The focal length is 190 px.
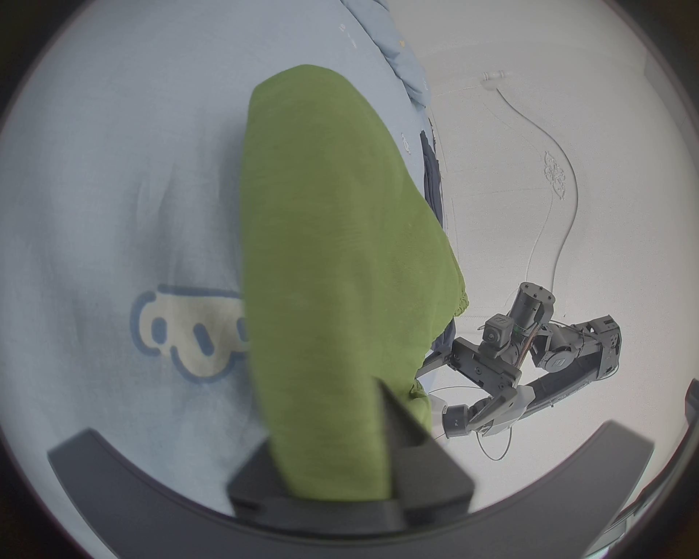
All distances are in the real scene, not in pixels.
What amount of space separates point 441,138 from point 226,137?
1108 millimetres

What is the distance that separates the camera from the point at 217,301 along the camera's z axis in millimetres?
64

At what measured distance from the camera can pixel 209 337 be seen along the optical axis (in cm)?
6.0

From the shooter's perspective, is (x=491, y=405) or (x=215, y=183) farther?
(x=491, y=405)

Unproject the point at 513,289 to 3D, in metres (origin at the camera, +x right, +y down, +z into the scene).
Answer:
(0.675, 0.039, 0.626)

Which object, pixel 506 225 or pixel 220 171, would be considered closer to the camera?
pixel 220 171

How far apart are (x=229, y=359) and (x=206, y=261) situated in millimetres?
40

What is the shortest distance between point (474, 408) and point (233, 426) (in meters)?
0.545

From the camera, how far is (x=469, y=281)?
0.734 metres

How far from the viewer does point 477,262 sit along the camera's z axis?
714 mm

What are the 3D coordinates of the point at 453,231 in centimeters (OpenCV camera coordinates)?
(46.8, -21.7, 76.9)

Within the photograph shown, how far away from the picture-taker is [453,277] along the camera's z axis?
0.515 ft

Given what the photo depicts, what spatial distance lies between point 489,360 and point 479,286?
2.113 ft

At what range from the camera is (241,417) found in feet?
0.215

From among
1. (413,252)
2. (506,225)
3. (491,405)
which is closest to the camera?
(413,252)

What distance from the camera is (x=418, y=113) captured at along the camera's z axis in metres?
0.563

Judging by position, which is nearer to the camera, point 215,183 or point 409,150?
point 215,183

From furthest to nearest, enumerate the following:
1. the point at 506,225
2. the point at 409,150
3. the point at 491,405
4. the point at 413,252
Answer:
the point at 506,225, the point at 409,150, the point at 491,405, the point at 413,252

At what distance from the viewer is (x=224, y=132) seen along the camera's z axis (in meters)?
0.061

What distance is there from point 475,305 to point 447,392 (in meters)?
0.437

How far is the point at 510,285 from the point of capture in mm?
635

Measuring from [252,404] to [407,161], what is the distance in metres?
0.409

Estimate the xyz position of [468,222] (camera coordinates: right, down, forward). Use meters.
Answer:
(0.523, -0.255, 0.731)
